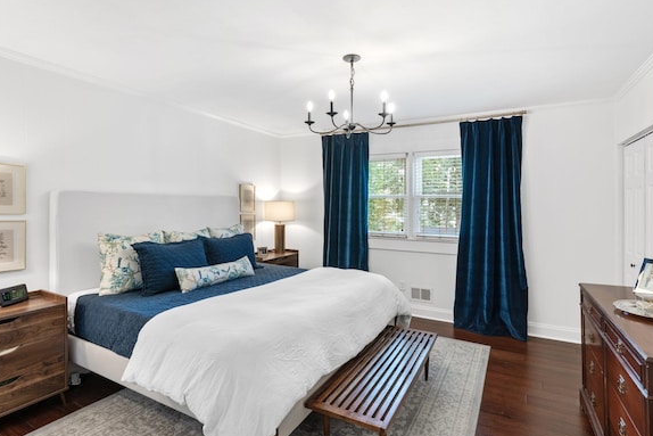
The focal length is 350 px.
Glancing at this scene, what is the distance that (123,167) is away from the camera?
11.1 ft

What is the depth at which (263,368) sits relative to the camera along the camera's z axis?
1.69 m

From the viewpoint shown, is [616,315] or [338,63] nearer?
[616,315]

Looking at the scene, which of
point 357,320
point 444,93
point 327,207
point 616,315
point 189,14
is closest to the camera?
point 616,315

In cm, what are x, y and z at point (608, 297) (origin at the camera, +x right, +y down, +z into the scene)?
(169, 48, 205)

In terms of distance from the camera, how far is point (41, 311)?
2421 millimetres

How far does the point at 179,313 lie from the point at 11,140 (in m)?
1.89

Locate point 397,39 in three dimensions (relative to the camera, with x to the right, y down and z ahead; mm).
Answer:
(464, -1158, 2275)

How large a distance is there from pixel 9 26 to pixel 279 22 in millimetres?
1680

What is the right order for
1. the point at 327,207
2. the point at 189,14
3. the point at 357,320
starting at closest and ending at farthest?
the point at 189,14 < the point at 357,320 < the point at 327,207

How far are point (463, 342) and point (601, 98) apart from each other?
9.15ft

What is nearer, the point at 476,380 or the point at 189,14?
the point at 189,14

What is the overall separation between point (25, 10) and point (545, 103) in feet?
13.9

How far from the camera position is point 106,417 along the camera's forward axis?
2363 mm

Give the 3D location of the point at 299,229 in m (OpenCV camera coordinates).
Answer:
(-0.39, 0.17, 5.28)

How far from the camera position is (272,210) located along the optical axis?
4826mm

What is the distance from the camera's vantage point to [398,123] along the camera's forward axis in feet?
14.6

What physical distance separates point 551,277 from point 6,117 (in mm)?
5028

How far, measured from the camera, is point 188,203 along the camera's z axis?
3.89 metres

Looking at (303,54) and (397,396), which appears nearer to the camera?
(397,396)

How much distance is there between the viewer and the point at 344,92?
11.0 ft

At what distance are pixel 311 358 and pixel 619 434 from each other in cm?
154

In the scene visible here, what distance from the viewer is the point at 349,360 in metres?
2.31
